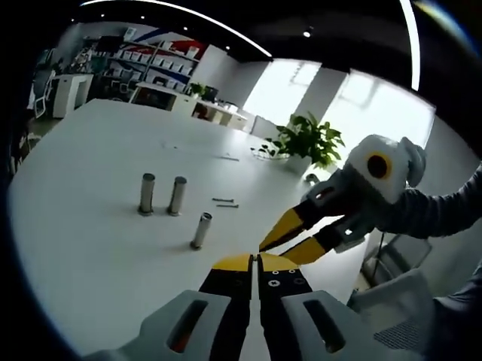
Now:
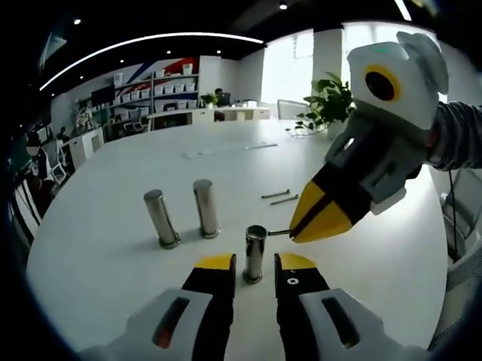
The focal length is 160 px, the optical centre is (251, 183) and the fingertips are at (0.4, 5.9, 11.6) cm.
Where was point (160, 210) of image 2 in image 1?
[149, 189]
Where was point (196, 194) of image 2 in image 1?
[175, 185]
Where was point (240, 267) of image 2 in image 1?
[190, 238]
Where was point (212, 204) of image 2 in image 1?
[182, 195]
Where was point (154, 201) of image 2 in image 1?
[148, 182]
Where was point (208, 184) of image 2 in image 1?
[184, 182]
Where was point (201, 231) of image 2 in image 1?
[168, 209]
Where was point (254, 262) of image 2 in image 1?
[200, 236]
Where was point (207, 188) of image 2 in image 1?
[183, 184]
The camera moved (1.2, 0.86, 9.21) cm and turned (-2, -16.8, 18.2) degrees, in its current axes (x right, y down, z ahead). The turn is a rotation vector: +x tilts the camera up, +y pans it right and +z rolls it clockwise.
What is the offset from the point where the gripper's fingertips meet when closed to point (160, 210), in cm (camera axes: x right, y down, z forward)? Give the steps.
In image 1: (149, 189)
Lens distortion: too large to triangulate
Depth ~ 12.8 cm
Right of the camera ~ -8.4 cm
Down from the camera ~ 2.5 cm
Offset = (right, down, depth) - fingertips = (-8.4, 2.5, 12.8) - (0.4, 5.9, 11.6) = (-8.8, -3.4, 1.2) cm
Would closing now pinch that exact spot? no
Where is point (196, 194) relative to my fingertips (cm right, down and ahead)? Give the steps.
In image 1: (175, 185)
Lens distortion: too large to triangulate
Depth ~ 14.3 cm
Right of the camera ~ -5.1 cm
Down from the camera ~ 1.0 cm
Offset = (right, down, depth) - fingertips = (-5.1, 1.0, 14.3) - (0.4, 5.9, 11.6) = (-5.5, -4.9, 2.7) cm
Would closing now pinch that exact spot? no
